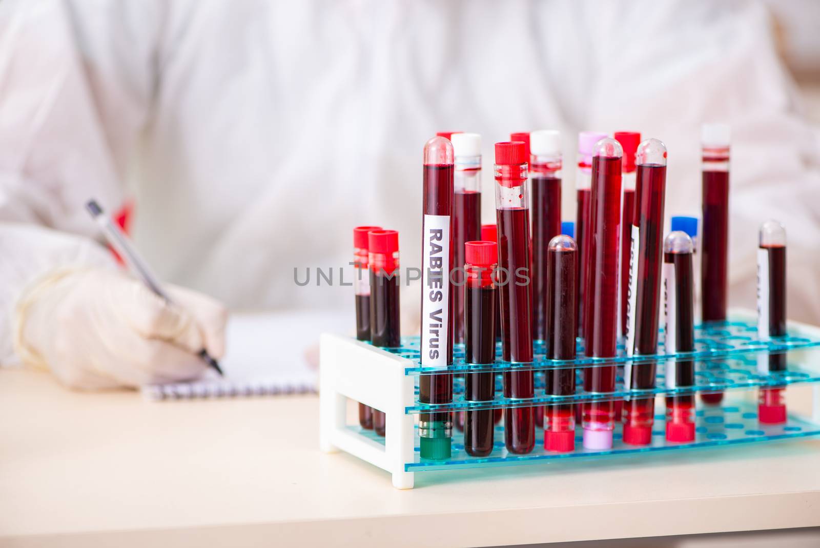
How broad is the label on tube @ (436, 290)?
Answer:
~0.008 m
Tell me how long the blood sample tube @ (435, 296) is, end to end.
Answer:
~0.113 m
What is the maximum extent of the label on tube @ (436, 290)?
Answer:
~0.053 m
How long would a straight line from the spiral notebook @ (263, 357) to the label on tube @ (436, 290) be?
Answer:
~0.211 m
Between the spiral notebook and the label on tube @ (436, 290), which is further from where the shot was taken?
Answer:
the spiral notebook
